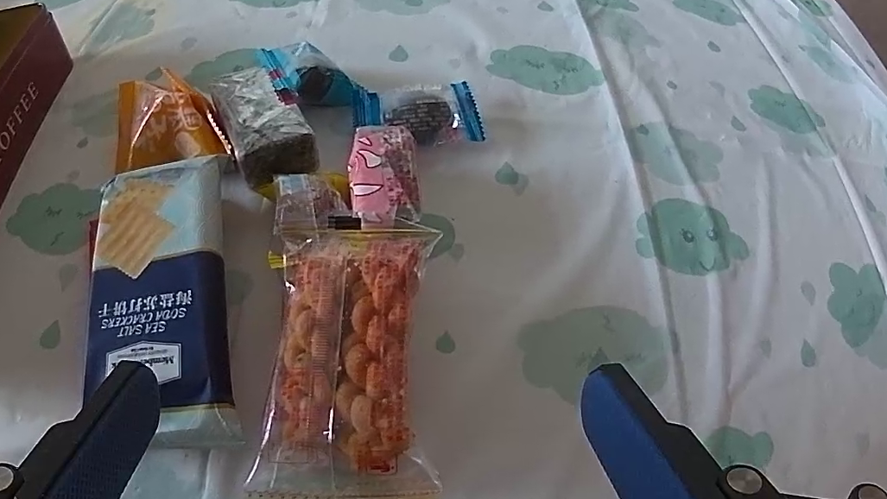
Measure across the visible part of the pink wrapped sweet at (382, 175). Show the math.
Real span ≈ 2.7 cm
Edge pixels: (348, 179), (416, 172)
Span in pixels = √((416 - 348)² + (179 - 172)²) = 68 px
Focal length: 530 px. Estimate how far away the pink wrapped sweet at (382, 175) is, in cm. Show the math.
Distance = focal length · real span / span in pixels = 530 · 2.7 / 68 = 21.0 cm
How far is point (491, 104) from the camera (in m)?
0.277
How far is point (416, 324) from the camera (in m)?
0.205
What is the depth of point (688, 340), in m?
0.194
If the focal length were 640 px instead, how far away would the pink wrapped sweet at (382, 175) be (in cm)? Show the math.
Distance = focal length · real span / span in pixels = 640 · 2.7 / 68 = 25.4 cm
